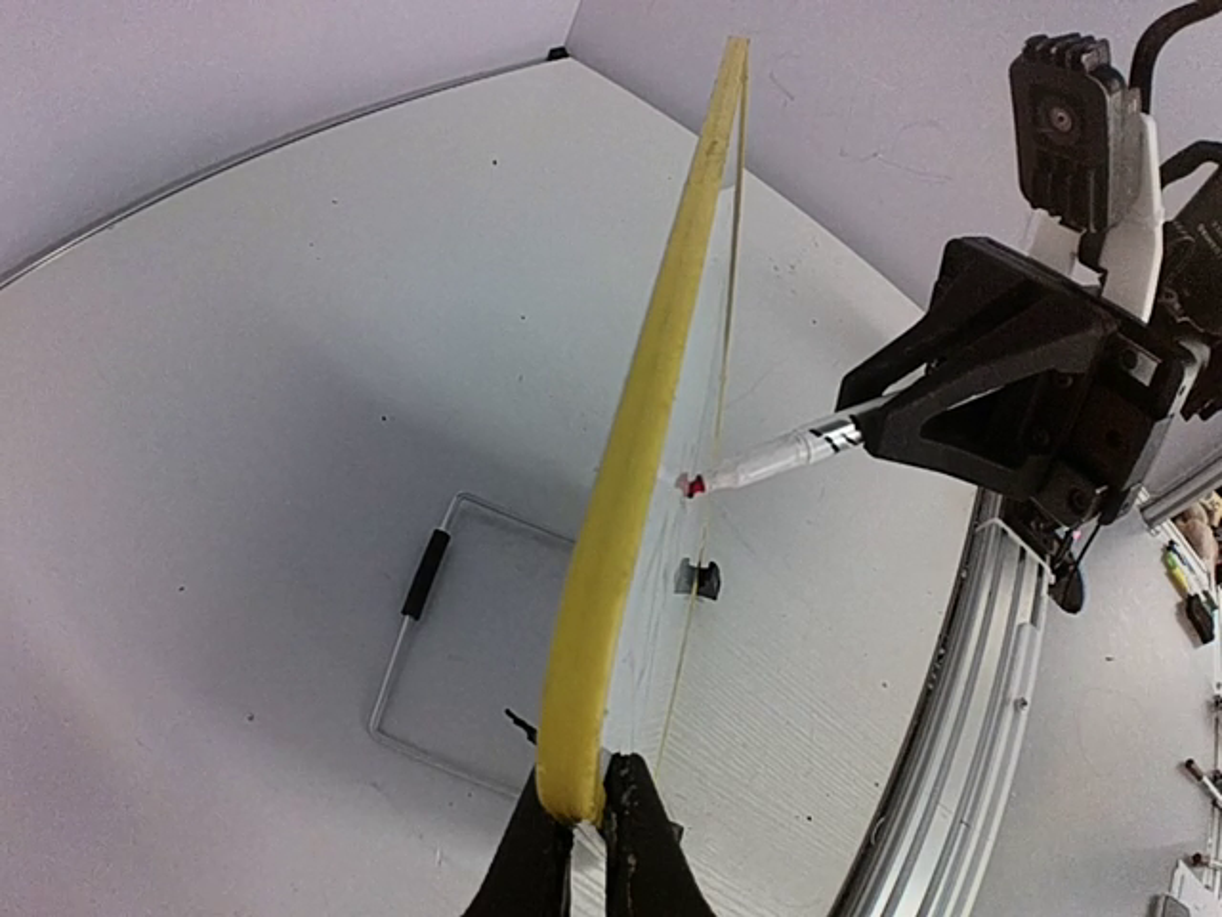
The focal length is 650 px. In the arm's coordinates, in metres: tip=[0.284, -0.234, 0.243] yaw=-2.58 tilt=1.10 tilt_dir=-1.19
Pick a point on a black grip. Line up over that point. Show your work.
Black grip: at (422, 583)
Going straight down, the gripper lands at: (439, 822)
Offset right in the image ≈ -0.021 m
Offset up in the image ≈ 0.129 m
Image right, in the arm's axes = (cos(yaw), sin(yaw)) = (cos(-2.58), sin(-2.58)) = (-0.846, -0.533)
Image up, in the arm's axes = (-sin(yaw), cos(yaw)) = (0.533, -0.846)
Move = offset right × image right + offset up × image up = -0.021 × (-0.846, -0.533) + 0.129 × (0.533, -0.846) = (0.087, -0.098) m
Target = tip + move = (0.284, -0.234) + (0.087, -0.098) = (0.371, -0.332) m
Distance to move = √(0.087² + (-0.098)²) = 0.131 m
Lined up before moving (within 0.02 m)? 0.131 ≥ 0.02, so no
